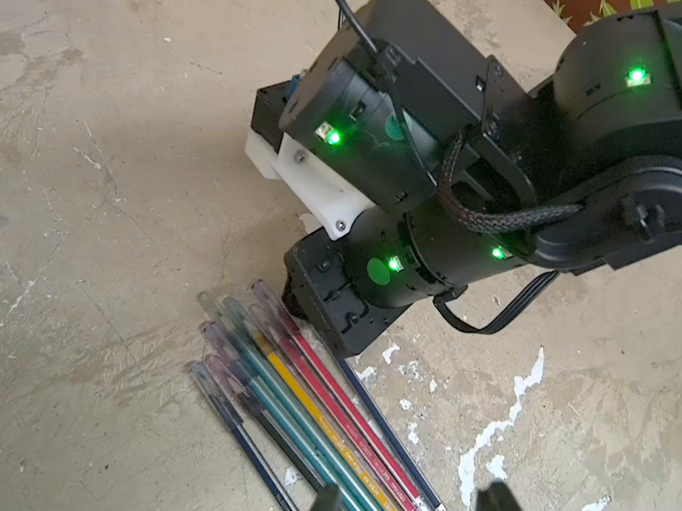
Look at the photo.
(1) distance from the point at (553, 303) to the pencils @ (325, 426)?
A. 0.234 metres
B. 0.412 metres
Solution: A
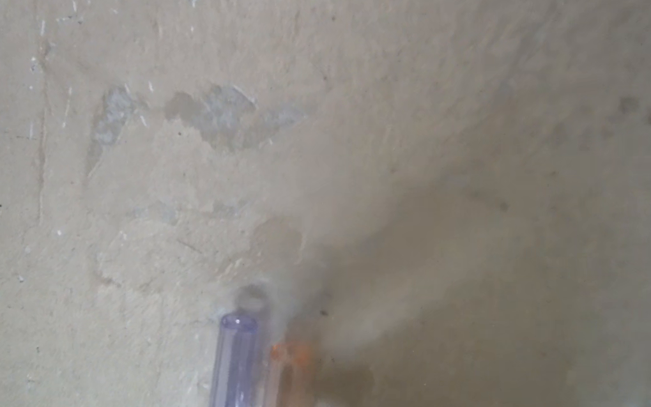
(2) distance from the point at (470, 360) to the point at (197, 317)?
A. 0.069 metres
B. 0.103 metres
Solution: A
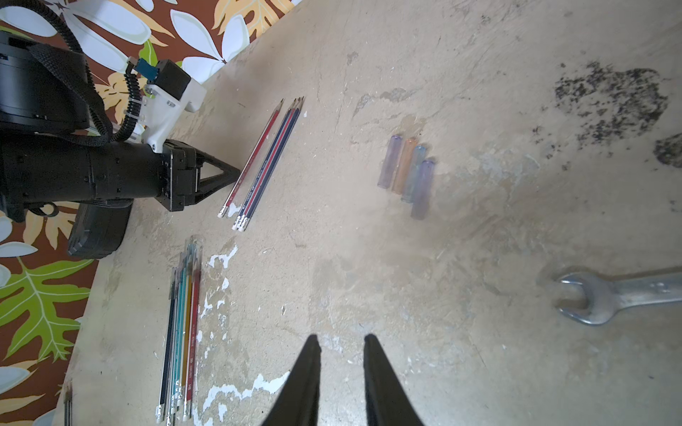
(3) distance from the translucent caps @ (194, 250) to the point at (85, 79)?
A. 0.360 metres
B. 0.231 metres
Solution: B
